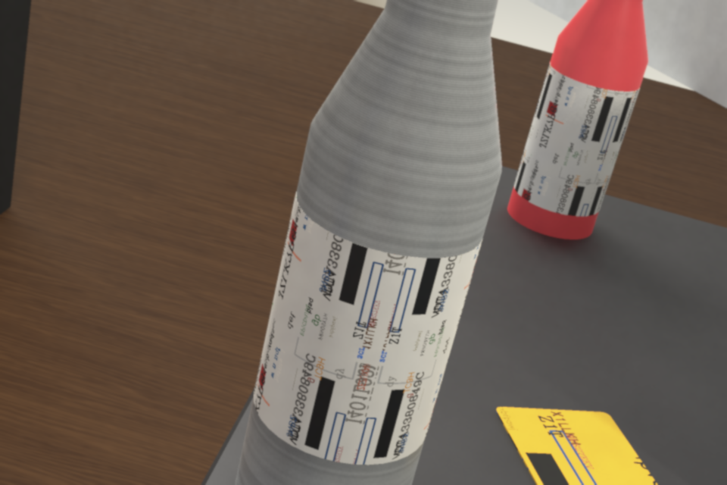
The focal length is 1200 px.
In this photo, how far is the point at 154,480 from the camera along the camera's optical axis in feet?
6.179

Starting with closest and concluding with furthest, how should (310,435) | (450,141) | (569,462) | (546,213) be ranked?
1. (450,141)
2. (310,435)
3. (569,462)
4. (546,213)

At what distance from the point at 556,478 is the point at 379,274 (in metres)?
0.160

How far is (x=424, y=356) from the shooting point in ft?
1.213

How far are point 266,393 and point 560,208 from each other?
0.336 m

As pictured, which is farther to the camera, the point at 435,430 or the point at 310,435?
the point at 435,430

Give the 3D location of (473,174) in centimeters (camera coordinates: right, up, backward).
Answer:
(3.2, 2.0, -34.6)

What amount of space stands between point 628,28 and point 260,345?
1738 millimetres

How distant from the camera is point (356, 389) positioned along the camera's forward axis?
1.205 feet

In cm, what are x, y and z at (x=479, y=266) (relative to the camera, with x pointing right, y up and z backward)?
(6.1, -1.3, -63.2)

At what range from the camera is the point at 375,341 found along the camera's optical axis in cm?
36.0

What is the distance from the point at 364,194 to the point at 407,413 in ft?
0.256

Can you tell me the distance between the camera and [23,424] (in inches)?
76.27

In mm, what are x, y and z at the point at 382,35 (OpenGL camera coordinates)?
(5, 59, -342)

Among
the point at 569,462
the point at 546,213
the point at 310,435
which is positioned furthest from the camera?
the point at 546,213

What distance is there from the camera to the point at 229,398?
83.90 inches

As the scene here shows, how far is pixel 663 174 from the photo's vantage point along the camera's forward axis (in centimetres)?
379.0

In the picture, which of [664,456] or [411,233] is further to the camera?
[664,456]

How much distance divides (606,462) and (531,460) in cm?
3.3

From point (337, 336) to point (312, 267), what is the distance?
0.072 feet

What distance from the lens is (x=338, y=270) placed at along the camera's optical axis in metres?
0.354

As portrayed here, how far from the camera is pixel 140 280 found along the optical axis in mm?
2446

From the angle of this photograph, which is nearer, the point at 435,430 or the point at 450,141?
the point at 450,141
